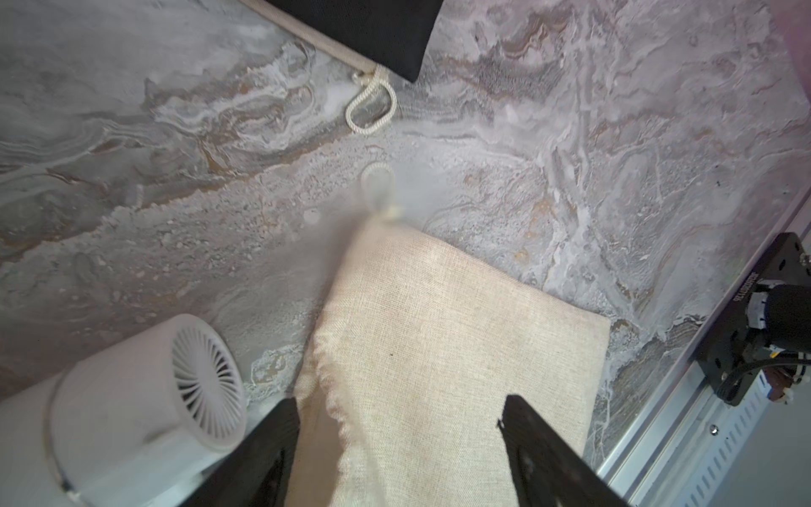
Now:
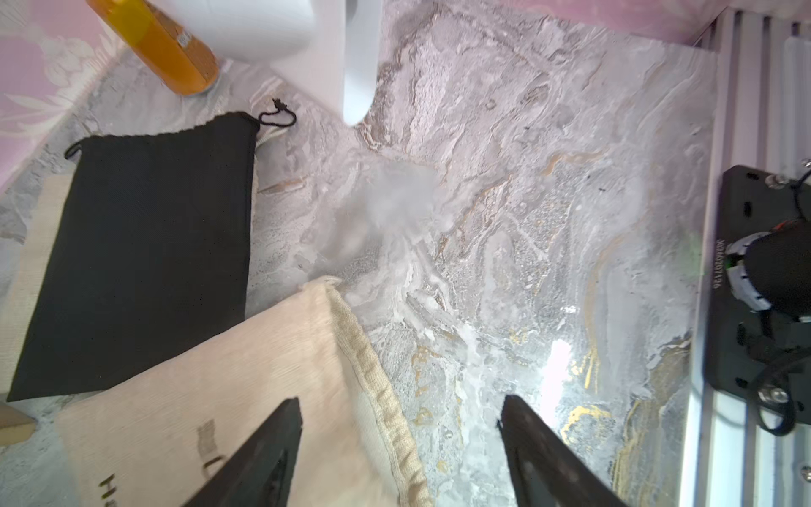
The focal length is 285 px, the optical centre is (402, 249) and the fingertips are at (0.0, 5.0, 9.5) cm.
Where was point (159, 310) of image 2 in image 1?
out of view
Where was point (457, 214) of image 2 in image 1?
[624, 114]
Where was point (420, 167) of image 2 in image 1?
[618, 43]
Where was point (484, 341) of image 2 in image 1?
[591, 231]
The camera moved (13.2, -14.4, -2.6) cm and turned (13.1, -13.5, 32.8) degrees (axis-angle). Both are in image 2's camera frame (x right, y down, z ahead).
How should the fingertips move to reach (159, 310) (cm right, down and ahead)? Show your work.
Match in image 1: out of view, so can't triangulate
Depth by eye ≈ 25.2 cm
Right of the camera ≈ -21.5 cm
Down from the camera ≈ 5.1 cm
From the fingertips = (right, down, depth) - fingertips = (-21.5, 5.1, 25.2) - (0.0, 5.0, 9.5) = (-21.5, 0.1, 15.7) cm
If I closed now, would that point be between the fingertips? no
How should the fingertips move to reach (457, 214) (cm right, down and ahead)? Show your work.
Match in image 1: (624, 114)
Lens distortion: small
Corrected for the turn = (624, 114) rotated by (-13.1, 13.5, -32.8) degrees = (604, 49)
Shift in y = 49 - 214 = -165 px
Pixels from centre = 49 - 249 = -200 px
Depth = (focal length * move down - pixels from centre * move ahead) / shift = (285 * (-14.4) - (-200) * (-2.6)) / (-165) = (-4104 - 520) / (-165) = -4624 / (-165) = 28.0 cm
Right of the camera ≈ 5.4 cm
Down from the camera ≈ -3.2 cm
From the fingertips = (right, down, depth) - fingertips = (5.4, -3.2, 28.0) - (0.0, 5.0, 9.5) = (5.4, -8.2, 18.5) cm
If I closed now, would that point be between the fingertips? no
